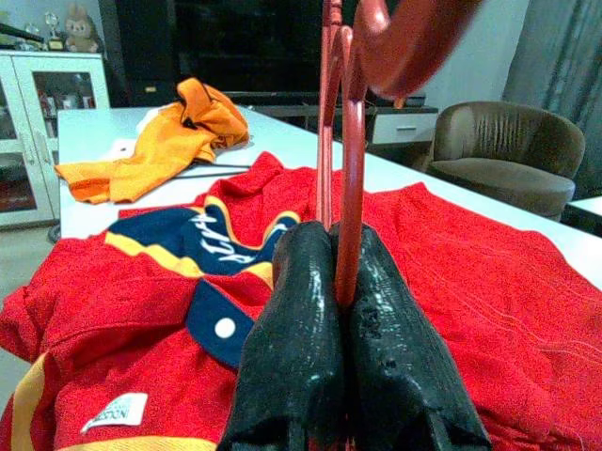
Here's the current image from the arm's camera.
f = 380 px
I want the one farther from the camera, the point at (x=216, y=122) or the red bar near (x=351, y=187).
point at (x=216, y=122)

